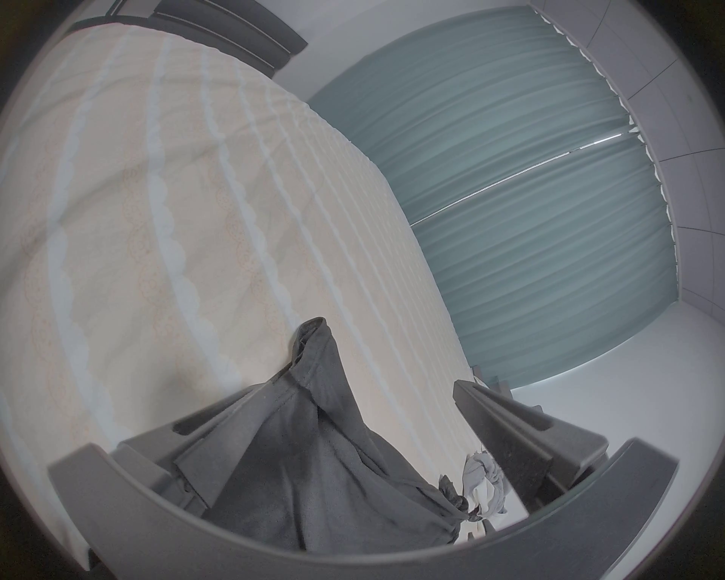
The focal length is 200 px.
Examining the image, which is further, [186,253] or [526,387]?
[526,387]

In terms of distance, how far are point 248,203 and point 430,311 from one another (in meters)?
0.645

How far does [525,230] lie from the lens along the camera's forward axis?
111.5cm

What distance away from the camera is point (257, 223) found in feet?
0.559

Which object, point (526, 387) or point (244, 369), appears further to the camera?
point (526, 387)

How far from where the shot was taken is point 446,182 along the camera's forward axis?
49.22 inches

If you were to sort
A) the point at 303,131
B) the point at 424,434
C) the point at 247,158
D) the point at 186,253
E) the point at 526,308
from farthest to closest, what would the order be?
the point at 526,308, the point at 303,131, the point at 424,434, the point at 247,158, the point at 186,253

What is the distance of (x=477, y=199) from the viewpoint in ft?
3.925

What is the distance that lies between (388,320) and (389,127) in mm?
1661

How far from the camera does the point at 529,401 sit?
45.66 inches

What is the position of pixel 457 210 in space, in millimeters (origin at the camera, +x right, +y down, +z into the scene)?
(694, -574, 1276)

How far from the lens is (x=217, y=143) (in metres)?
0.148

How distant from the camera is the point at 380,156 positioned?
4.545 feet

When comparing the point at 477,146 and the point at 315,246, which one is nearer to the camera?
the point at 315,246

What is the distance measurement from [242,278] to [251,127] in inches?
9.20

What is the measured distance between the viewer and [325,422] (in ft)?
0.490

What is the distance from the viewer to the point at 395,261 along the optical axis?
1.722 ft

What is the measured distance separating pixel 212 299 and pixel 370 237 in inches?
14.07

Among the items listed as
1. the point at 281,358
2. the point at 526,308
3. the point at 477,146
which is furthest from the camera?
the point at 526,308

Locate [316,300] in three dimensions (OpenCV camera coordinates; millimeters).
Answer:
(-48, 11, 207)

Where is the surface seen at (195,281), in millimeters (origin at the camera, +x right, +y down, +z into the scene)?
(-111, -5, 107)

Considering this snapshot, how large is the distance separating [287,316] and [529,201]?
5.456 feet

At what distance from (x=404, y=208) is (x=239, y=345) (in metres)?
1.516
